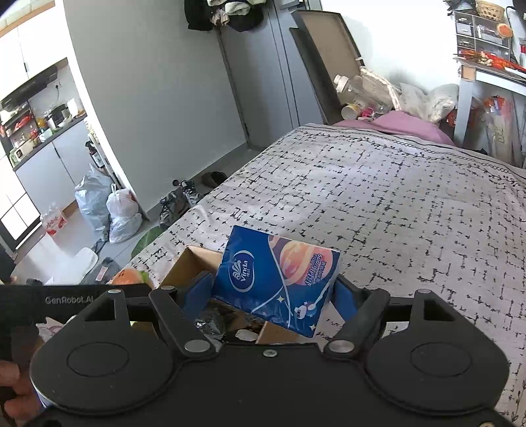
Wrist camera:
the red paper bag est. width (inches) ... not visible
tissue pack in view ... yes
